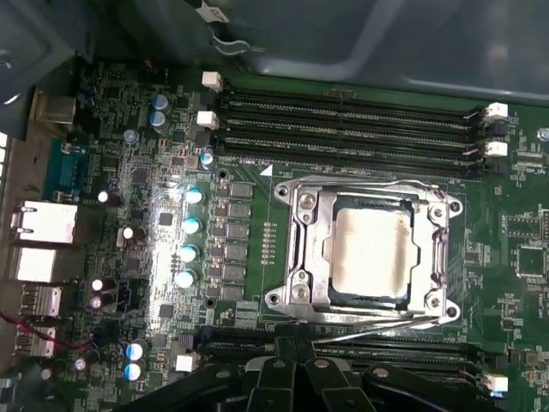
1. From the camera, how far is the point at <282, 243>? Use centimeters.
Approximately 17.9 cm.
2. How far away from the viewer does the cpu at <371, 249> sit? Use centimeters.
Approximately 17.3 cm.
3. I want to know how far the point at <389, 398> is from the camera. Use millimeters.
Approximately 102 mm.
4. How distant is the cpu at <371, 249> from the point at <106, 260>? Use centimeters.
Approximately 13.5 cm.
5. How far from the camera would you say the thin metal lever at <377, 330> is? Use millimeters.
Approximately 176 mm.
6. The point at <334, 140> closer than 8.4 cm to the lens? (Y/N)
N.
